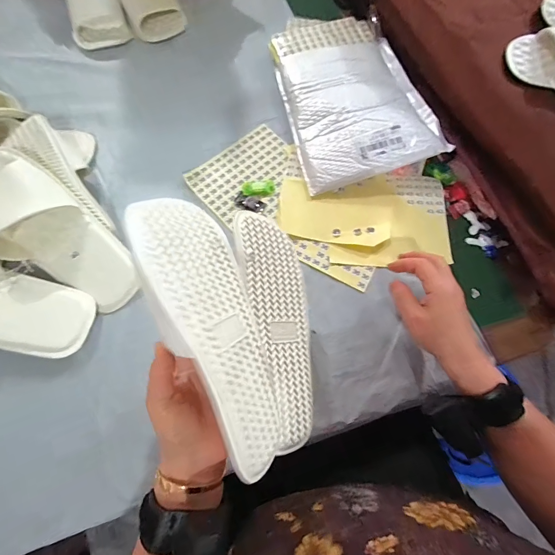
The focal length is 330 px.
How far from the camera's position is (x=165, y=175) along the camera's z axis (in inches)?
21.18

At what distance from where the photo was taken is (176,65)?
60.2cm

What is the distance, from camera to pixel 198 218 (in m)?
0.299

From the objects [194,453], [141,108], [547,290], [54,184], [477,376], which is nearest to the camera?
[194,453]

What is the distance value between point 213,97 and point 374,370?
517 mm

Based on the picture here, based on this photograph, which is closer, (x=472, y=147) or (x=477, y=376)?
(x=477, y=376)

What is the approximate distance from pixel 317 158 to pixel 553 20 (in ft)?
1.300

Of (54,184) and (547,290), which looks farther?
(54,184)

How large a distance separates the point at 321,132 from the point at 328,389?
388 millimetres

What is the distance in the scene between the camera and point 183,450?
28.2 centimetres

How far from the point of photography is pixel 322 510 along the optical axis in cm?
33.7

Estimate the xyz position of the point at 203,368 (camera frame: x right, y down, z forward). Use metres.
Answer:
(-0.051, 0.062, 0.226)

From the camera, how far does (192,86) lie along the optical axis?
1.927ft

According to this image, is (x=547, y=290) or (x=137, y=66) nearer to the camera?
(x=547, y=290)

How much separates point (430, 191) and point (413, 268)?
180 millimetres

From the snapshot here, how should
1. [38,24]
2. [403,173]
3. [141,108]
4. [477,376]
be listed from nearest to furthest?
[477,376] → [403,173] → [141,108] → [38,24]

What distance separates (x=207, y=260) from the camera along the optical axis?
27.9 cm

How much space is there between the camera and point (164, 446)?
0.920 feet

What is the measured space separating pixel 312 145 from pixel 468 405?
41.5 centimetres

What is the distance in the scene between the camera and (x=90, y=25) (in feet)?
2.019

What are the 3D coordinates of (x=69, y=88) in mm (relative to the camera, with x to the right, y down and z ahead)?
(-366, -332, 586)

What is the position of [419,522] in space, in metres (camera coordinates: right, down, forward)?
(0.125, 0.216, 0.293)

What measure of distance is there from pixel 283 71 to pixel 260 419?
56.8cm
